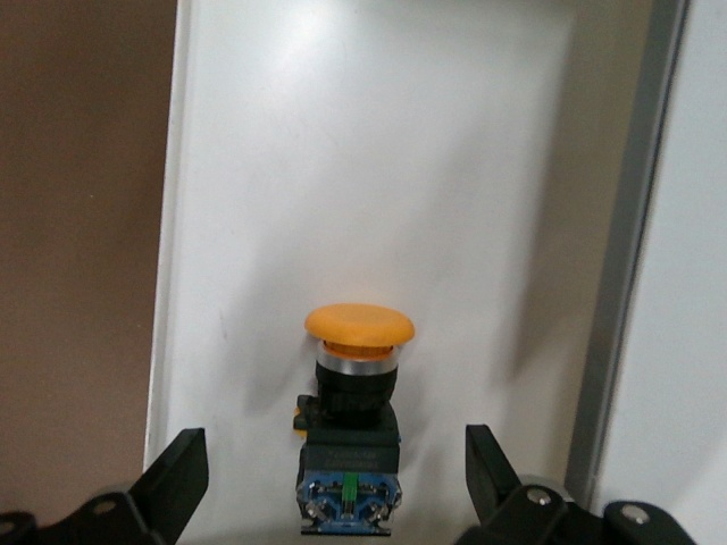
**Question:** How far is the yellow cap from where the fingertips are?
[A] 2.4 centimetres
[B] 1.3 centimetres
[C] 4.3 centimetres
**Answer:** [C]

